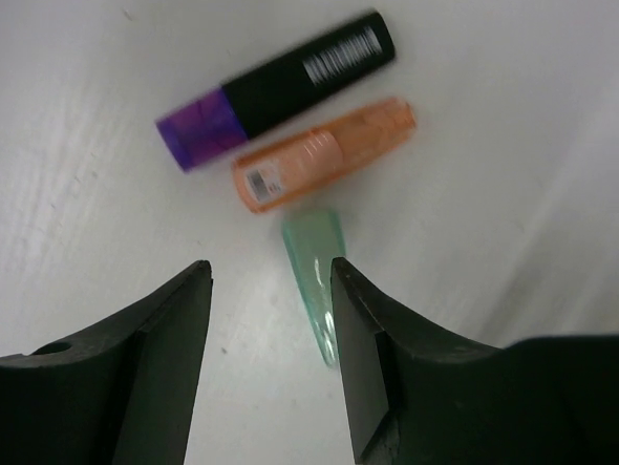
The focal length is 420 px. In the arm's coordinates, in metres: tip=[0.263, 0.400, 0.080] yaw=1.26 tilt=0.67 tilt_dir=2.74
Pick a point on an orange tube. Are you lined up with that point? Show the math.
Orange tube: pixel (307, 161)
Spot straight below the gripper: (266, 234)
Gap right in the picture ≈ 0.018 m
Gap up in the picture ≈ 0.035 m
Picture right, in the arm's axes = (cos(yaw), sin(yaw)) = (cos(1.26), sin(1.26)) = (0.306, 0.952)
Picture up, in the arm's axes = (-sin(yaw), cos(yaw)) = (-0.952, 0.306)
Move = gap right · picture right + gap up · picture up = 0.018 · (0.306, 0.952) + 0.035 · (-0.952, 0.306) = (-0.028, 0.028) m
Target = tip + move = (0.263, 0.400) + (-0.028, 0.028) = (0.235, 0.428) m
Length of the move = √((-0.028)² + 0.028²) = 0.040 m
Lined up (within 0.02 m)? 0.040 ≥ 0.02, so no
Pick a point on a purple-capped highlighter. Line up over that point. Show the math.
Purple-capped highlighter: pixel (254, 102)
Spot straight below the gripper: (266, 234)
Gap right in the picture ≈ -0.005 m
Gap up in the picture ≈ 0.060 m
Picture right, in the arm's axes = (cos(yaw), sin(yaw)) = (cos(1.26), sin(1.26)) = (0.306, 0.952)
Picture up, in the arm's axes = (-sin(yaw), cos(yaw)) = (-0.952, 0.306)
Move = gap right · picture right + gap up · picture up = -0.005 · (0.306, 0.952) + 0.060 · (-0.952, 0.306) = (-0.059, 0.014) m
Target = tip + move = (0.263, 0.400) + (-0.059, 0.014) = (0.204, 0.414) m
Length of the move = √((-0.059)² + 0.014²) = 0.061 m
Lined up before moving (within 0.02 m)? 0.061 ≥ 0.02, so no
